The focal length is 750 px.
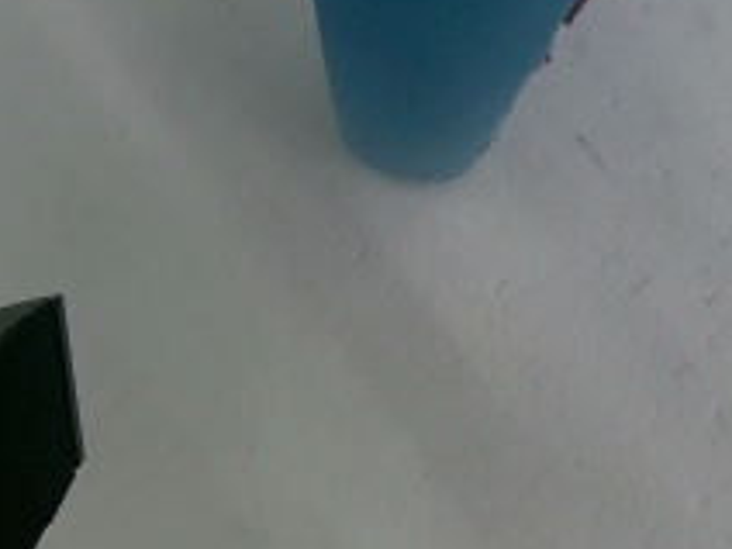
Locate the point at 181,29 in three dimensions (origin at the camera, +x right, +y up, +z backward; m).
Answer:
(-0.055, 0.073, -0.222)

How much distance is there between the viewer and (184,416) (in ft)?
0.72

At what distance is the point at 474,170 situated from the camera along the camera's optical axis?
0.720ft

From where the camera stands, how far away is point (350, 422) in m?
0.22

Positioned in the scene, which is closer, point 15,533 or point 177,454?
point 15,533

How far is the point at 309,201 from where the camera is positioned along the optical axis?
220 millimetres

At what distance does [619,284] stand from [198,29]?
0.473 feet

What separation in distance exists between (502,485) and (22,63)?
0.621 ft

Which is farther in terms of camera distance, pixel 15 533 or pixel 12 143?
pixel 12 143

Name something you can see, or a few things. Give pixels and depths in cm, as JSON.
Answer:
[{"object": "bottle", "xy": [454, 22], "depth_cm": 9.5}]

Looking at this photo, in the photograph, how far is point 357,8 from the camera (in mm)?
99

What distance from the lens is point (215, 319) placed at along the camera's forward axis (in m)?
0.22

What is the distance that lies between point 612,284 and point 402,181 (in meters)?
0.07

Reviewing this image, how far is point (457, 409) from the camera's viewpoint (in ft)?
0.72

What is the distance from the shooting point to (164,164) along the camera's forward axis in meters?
0.22

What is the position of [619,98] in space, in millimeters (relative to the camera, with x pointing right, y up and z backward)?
(73, 51, -220)

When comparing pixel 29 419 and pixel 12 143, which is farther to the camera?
pixel 12 143

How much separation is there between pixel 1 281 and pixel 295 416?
97mm
